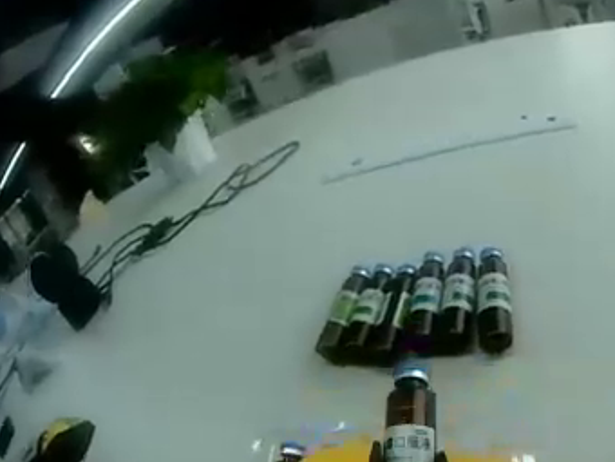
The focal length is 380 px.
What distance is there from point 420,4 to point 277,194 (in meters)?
0.915

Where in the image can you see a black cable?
[194,212]

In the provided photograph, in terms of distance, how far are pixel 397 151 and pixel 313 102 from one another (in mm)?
530

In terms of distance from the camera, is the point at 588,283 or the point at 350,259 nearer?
the point at 588,283

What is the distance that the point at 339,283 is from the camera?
29.0cm

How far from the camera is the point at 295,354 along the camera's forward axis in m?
0.252

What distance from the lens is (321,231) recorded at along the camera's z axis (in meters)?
0.371

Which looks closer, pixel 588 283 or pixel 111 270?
pixel 588 283

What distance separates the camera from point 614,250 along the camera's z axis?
177 millimetres

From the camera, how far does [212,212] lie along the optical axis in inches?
23.24

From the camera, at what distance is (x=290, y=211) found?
1.457ft

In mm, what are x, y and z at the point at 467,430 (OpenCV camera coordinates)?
(69, 93, 149)

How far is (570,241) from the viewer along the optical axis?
0.664 ft

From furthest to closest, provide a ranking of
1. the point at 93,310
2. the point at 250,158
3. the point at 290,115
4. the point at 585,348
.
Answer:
the point at 290,115
the point at 250,158
the point at 93,310
the point at 585,348

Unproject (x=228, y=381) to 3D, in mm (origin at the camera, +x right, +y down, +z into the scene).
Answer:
(-63, 107, 265)

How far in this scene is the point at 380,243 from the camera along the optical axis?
304 mm

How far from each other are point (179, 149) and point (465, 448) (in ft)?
2.773

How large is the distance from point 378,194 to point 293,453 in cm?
26.2
